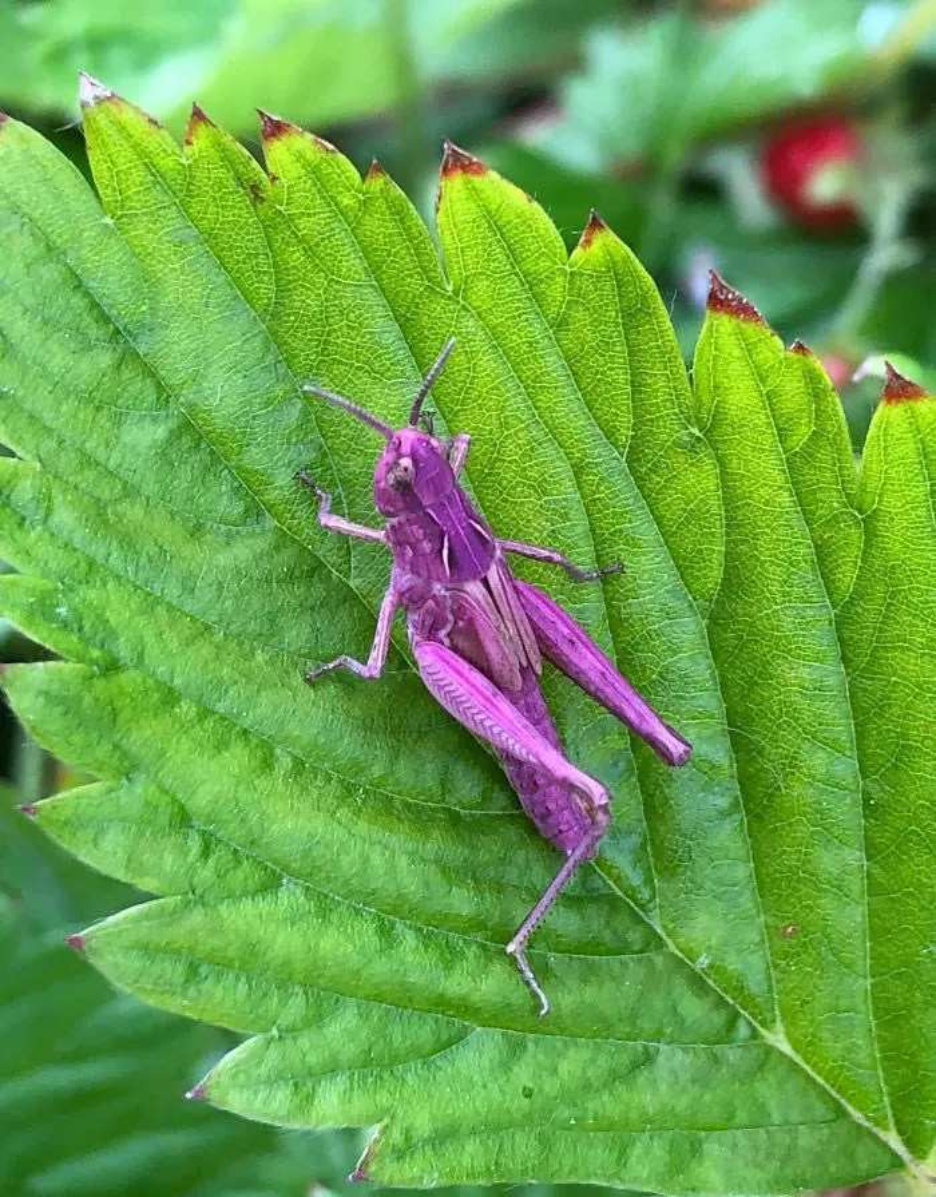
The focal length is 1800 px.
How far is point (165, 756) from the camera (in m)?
0.090
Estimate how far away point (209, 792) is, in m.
0.091
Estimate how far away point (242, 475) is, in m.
0.096
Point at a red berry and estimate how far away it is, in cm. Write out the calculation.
Position in the image: (814, 170)
Opposite edges: (812, 118), (816, 228)
Size in pixels = √((816 − 812)² + (228 − 118)²) = 110 px
Actual size ≈ 1.0 cm
Distance = focal length × actual size / size in pixels = 1800 × 1.0 / 110 = 16.4 cm
